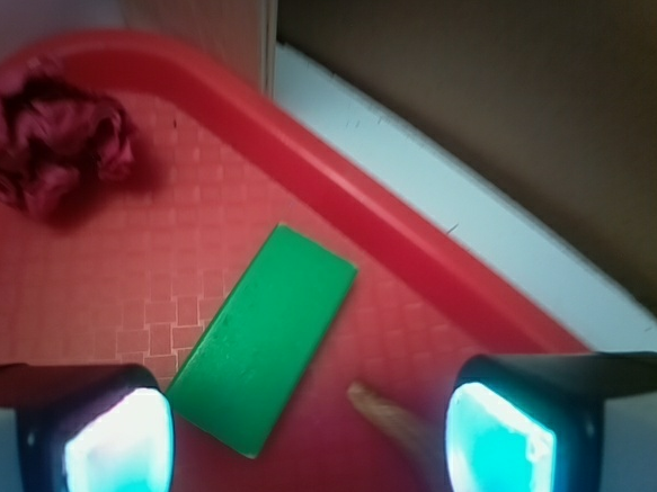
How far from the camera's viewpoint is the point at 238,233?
0.412ft

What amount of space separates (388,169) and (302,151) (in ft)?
0.138

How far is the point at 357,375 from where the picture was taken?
0.116 m

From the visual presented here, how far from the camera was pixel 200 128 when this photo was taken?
13.6 centimetres

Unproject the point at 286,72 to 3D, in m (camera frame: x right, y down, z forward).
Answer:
(-0.017, -0.074, 0.157)

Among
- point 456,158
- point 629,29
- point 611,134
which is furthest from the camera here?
point 456,158

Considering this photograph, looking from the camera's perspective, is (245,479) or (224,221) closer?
(245,479)

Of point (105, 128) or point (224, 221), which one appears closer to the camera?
point (105, 128)

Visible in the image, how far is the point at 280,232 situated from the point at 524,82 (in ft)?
0.302

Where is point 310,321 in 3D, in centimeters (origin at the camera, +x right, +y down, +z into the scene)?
(-0.5, 2.2, 10.7)

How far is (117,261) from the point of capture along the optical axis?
11.5cm

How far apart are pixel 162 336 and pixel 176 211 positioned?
1.67 inches

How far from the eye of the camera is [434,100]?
0.145 meters

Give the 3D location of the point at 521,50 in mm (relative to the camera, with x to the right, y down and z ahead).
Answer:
(59, -60, 114)

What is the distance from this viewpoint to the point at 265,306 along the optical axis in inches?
4.19

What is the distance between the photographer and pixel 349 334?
0.395 ft

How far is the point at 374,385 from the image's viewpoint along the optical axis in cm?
11.6

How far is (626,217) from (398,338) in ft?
0.303

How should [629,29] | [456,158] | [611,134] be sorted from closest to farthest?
[629,29] < [611,134] < [456,158]

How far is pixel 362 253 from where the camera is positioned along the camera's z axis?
0.428 ft

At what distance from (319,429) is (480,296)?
63mm

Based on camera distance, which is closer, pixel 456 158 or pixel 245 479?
pixel 245 479

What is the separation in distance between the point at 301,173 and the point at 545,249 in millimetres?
102
